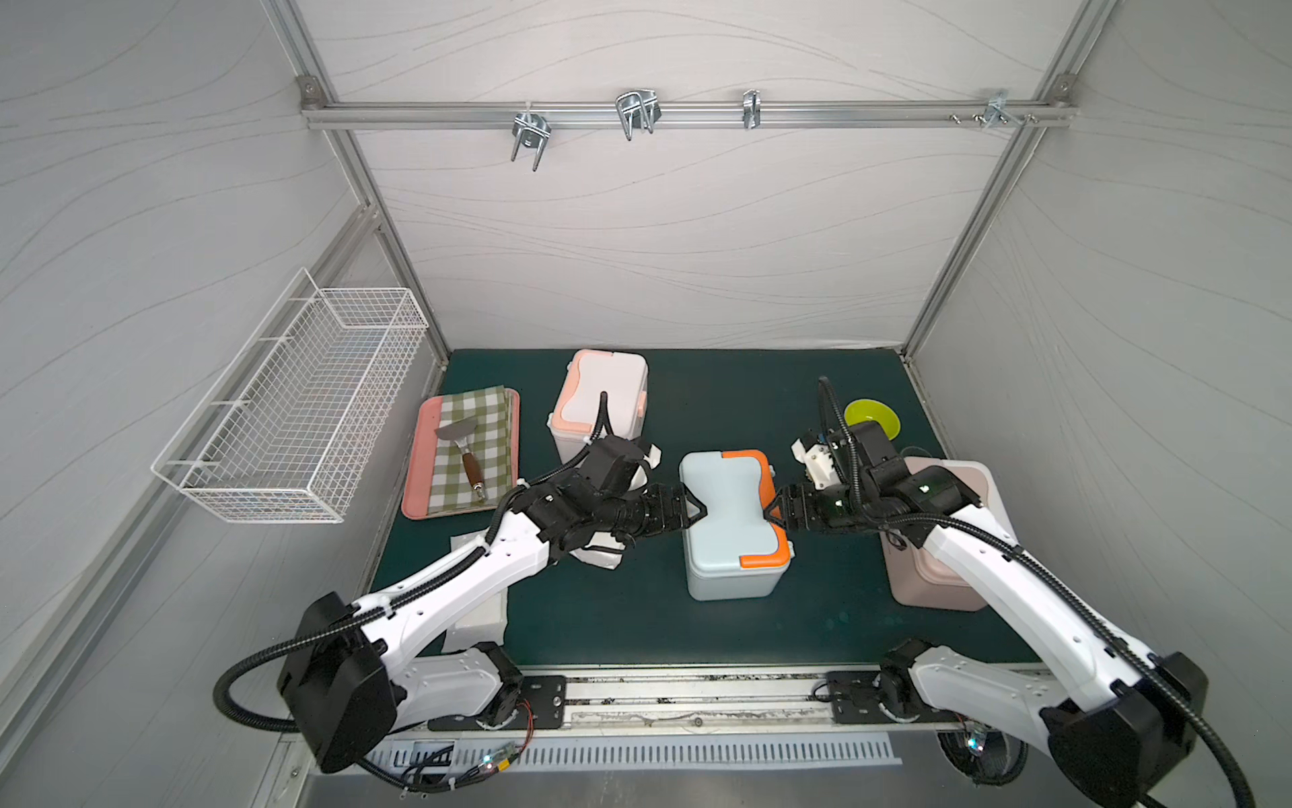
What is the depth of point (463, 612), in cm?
47.9
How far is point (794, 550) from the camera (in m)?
0.78
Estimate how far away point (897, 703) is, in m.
0.67
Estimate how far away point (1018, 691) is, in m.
0.52
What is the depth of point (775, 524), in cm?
71.8
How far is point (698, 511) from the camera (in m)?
0.73
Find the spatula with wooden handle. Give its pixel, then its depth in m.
(466, 428), 1.081 m
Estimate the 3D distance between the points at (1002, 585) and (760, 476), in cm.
40.5
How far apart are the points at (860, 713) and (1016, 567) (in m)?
0.42
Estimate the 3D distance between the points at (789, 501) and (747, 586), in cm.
22.1
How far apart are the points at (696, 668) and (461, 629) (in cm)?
39.1
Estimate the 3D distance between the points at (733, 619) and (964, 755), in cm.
38.4
